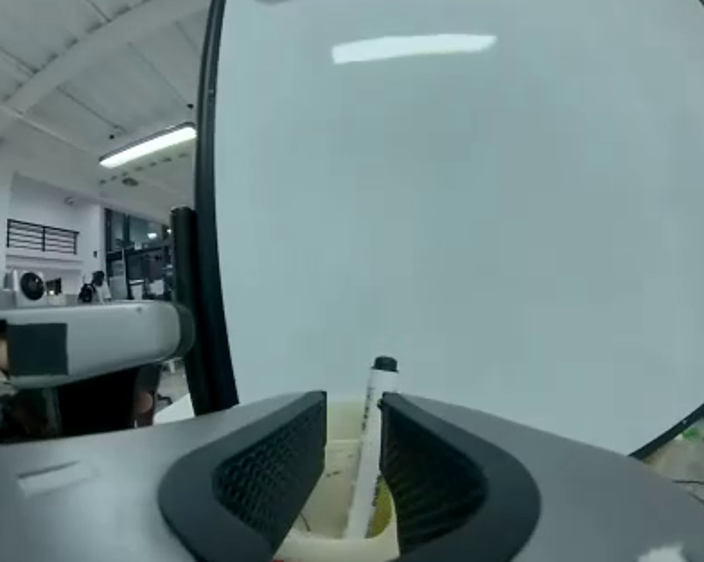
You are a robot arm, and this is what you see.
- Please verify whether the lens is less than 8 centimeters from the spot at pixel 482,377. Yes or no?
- no
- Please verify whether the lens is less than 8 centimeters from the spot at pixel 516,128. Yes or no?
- no
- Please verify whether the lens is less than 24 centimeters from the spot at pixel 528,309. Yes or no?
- yes
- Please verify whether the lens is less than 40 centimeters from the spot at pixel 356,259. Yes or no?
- yes
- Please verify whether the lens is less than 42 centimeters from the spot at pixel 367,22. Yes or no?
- yes
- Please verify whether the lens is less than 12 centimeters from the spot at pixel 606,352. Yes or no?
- no
